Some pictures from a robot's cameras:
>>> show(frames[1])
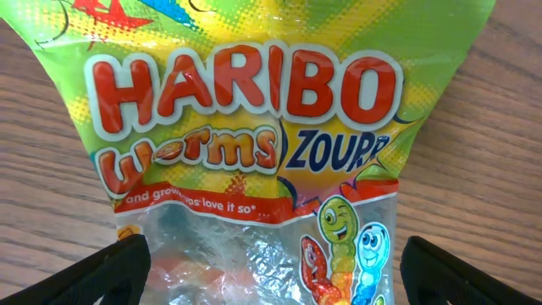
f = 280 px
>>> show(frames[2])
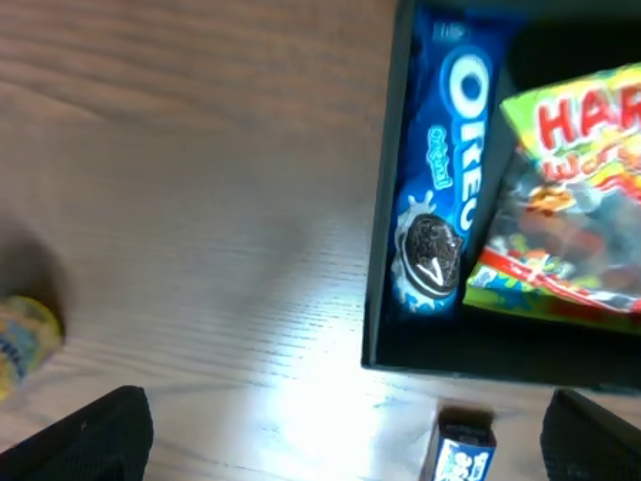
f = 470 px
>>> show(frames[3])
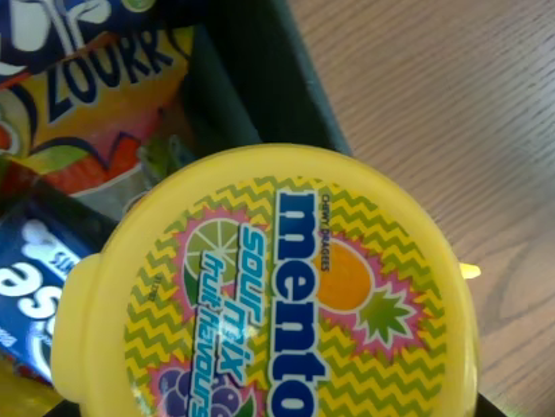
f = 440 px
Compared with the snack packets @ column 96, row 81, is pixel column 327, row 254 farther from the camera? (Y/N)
N.
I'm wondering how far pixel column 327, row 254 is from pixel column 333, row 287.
About 0.2 inches.
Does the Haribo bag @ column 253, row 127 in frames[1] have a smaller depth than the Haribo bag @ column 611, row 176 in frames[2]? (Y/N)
Y.
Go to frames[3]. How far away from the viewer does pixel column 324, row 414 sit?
About 2.5 inches.
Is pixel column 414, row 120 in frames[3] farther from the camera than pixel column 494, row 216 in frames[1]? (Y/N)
Y.
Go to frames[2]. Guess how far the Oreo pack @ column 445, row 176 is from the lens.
About 9.4 inches.
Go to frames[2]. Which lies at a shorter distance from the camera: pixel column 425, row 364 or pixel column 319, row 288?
Pixel column 425, row 364.
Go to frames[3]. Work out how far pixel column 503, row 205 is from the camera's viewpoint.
About 9.5 inches.
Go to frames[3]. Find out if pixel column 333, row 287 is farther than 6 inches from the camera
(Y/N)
N.
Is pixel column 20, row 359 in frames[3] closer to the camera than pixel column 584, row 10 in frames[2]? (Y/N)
Y.
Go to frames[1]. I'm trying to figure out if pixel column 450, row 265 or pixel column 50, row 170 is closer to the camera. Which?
Pixel column 450, row 265.
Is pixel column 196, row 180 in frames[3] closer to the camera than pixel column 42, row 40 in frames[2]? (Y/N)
Y.
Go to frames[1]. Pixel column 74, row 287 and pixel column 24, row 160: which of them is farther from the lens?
Pixel column 24, row 160.
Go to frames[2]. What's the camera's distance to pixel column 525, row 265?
About 10.1 inches.
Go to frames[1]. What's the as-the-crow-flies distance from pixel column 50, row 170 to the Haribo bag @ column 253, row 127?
About 3.8 inches.
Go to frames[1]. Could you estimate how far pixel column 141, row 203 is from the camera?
About 4.0 inches.
